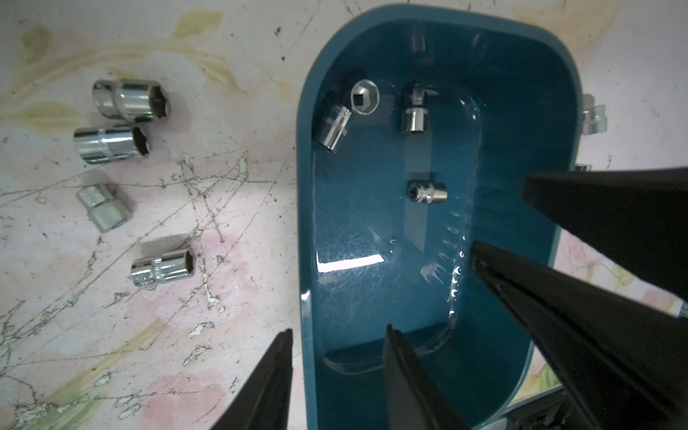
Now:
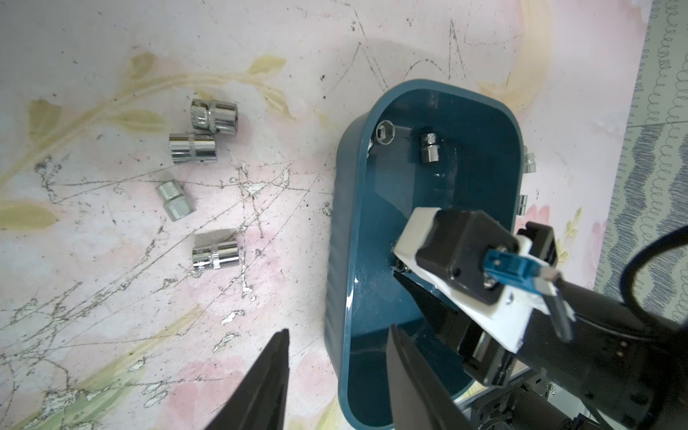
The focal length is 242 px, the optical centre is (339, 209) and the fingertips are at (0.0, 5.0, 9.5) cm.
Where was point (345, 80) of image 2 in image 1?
[310, 31]
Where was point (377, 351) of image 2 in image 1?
[374, 362]
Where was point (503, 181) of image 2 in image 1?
[551, 147]
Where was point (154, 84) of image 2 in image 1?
[57, 67]
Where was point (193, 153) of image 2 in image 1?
[106, 150]
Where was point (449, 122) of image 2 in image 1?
[463, 70]
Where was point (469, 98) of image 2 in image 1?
[484, 28]
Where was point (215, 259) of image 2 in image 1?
[158, 272]
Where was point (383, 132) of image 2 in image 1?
[367, 97]
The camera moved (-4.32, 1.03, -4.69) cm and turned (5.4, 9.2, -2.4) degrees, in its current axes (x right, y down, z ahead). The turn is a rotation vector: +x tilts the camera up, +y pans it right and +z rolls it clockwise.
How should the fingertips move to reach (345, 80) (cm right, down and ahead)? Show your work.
Match in image 1: (310, 31)
Lens distortion: small
Without the rotation = (310, 31) rotated by (-5.4, -9.2, 2.4) degrees = (279, 58)
Shift in x = 279 - 345 = -66 px
Pixels from centre = 279 - 339 = -60 px
Depth = (focal length * move right - pixels from centre * move ahead) / shift = (242 * (-4.32) - (-60) * (-4.69)) / (-66) = (-1045.44 - 281.4) / (-66) = -1326.84 / (-66) = 20.1 cm
Right of the camera ≈ 0.5 cm
Down from the camera ≈ -10.1 cm
From the fingertips = (right, down, depth) - fingertips = (0.5, -10.1, 20.1) - (0.0, 5.0, 9.5) = (0.5, -15.1, 10.6) cm
Between the fingers? no
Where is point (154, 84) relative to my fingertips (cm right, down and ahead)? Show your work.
Match in image 1: (57, 67)
Lens distortion: small
Without the rotation = (57, 67) rotated by (-5.4, -9.2, 2.4) degrees = (-26, 53)
Shift in x = -26 - 154 = -180 px
Pixels from centre = -26 - 339 = -365 px
Depth = (focal length * move right - pixels from centre * move ahead) / shift = (242 * (-4.32) - (-365) * (-4.69)) / (-180) = (-1045.44 - 1711.85) / (-180) = -2757.29 / (-180) = 15.3 cm
Right of the camera ≈ -11.7 cm
Down from the camera ≈ -7.4 cm
From the fingertips = (right, down, depth) - fingertips = (-11.7, -7.4, 15.3) - (0.0, 5.0, 9.5) = (-11.7, -12.4, 5.8) cm
Between the fingers? no
